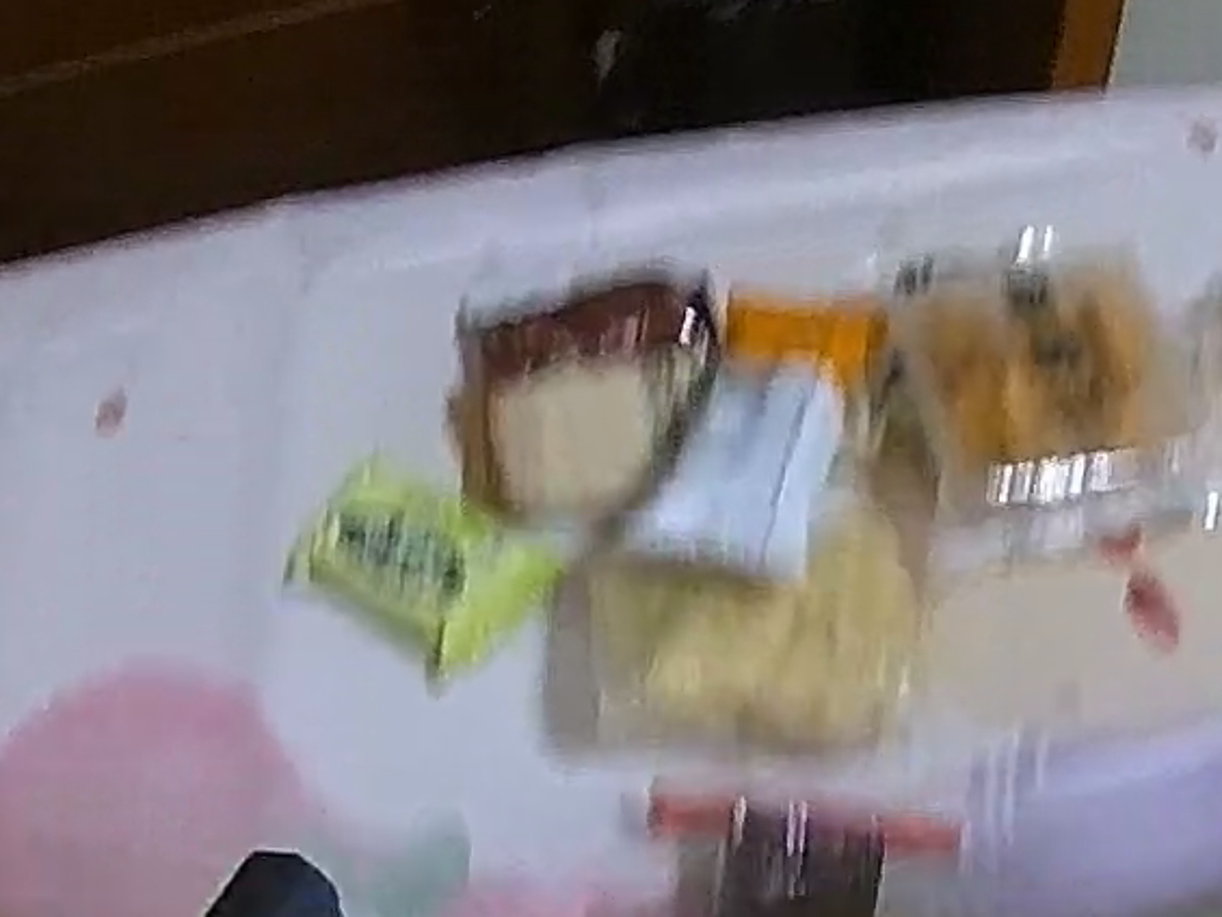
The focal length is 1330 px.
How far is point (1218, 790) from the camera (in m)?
0.352
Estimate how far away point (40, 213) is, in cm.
152.4
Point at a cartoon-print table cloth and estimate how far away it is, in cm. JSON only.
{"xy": [33, 693], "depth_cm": 36.4}
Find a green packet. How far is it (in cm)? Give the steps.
Location: (394, 546)
Edge pixels: (384, 623), (469, 505)
Span in the image = sqrt((469 - 384)^2 + (623 - 505)^2) = 145 px
True span ≈ 4.3 cm
Depth = focal length * true span / span in the image = 1330 * 4.3 / 145 = 39.4 cm
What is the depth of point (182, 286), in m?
0.471
